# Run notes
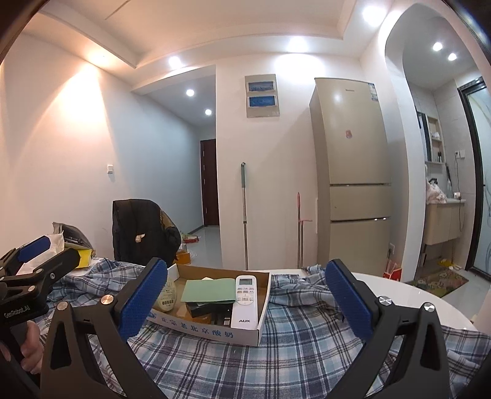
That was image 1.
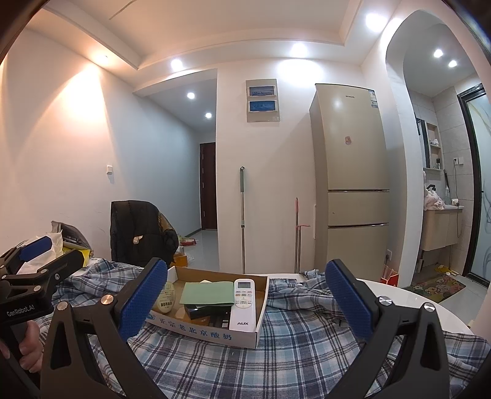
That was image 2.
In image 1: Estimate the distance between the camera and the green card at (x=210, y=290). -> about 31.1 cm
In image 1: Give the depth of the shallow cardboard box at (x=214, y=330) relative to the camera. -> about 22.8 cm
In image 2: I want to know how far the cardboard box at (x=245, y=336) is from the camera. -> about 21.8 cm
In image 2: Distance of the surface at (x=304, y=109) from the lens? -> about 161.9 cm
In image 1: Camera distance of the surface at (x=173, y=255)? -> about 156.1 cm
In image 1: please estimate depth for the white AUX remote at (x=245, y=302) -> about 28.5 cm
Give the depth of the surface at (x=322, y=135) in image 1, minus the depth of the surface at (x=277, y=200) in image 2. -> -49.0 cm
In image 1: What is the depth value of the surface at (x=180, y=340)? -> about 22.2 cm
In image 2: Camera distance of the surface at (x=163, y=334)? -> about 23.5 cm
